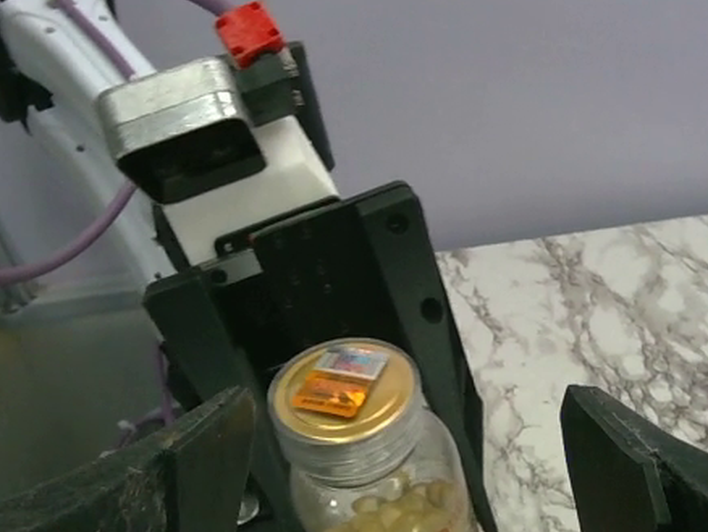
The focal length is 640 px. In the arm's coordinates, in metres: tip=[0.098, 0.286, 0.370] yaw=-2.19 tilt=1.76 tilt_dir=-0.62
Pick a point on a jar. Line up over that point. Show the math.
Jar: pixel (379, 494)
Where the gripper would land: (409, 445)
Error right in the picture ≈ -0.008 m
Error up in the picture ≈ -0.004 m
Picture right, in the arm's axes = (cos(yaw), sin(yaw)) = (cos(-2.19), sin(-2.19)) = (-0.580, -0.814)
Picture up, in the arm's axes = (-sin(yaw), cos(yaw)) = (0.814, -0.580)
Move = error right × picture right + error up × picture up = -0.008 × (-0.580, -0.814) + (-0.004) × (0.814, -0.580) = (0.001, 0.009) m
Goal = tip + move = (0.098, 0.286) + (0.001, 0.009) = (0.099, 0.295) m
Distance to move = √(0.001² + 0.009²) = 0.009 m
Already lined up (within 0.02 m)? 0.009 < 0.02, so yes
